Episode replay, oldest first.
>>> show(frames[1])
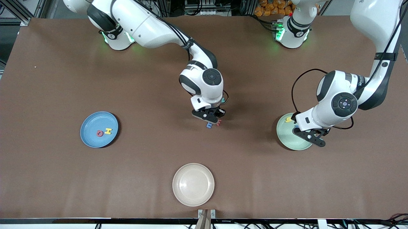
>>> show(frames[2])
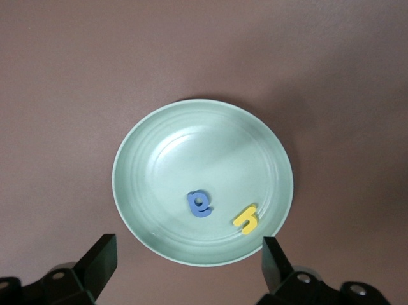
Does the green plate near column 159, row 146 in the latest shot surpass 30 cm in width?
nope
